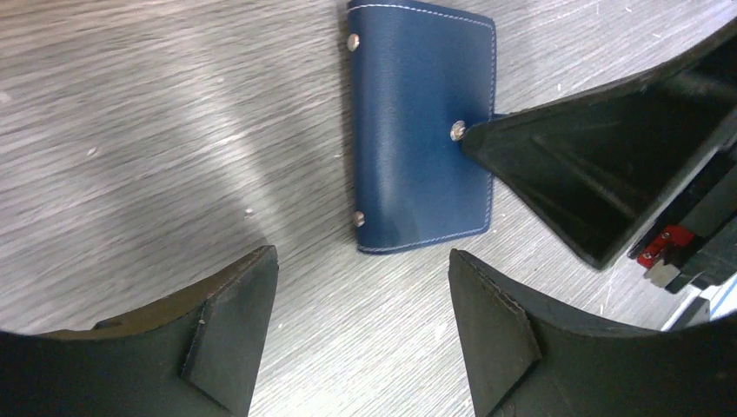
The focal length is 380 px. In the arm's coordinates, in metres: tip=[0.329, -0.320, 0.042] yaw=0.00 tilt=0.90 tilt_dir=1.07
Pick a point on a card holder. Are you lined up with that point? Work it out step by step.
Card holder: pixel (421, 43)
Going straight down, the gripper lands at: (332, 244)
Error right in the picture ≈ 0.030 m
Error up in the picture ≈ 0.086 m
Picture right, in the arm's axes = (cos(yaw), sin(yaw)) = (cos(0.00), sin(0.00)) = (1.000, 0.000)
Picture up, in the arm's axes = (-sin(yaw), cos(yaw)) = (0.000, 1.000)
Move = error right × picture right + error up × picture up = 0.030 × (1.000, 0.000) + 0.086 × (0.000, 1.000) = (0.030, 0.086) m
New position = tip + move = (0.329, -0.320) + (0.030, 0.086) = (0.359, -0.234) m
Distance to move = √(0.030² + 0.086²) = 0.091 m
Lined up (within 0.02 m)? 0.091 ≥ 0.02, so no
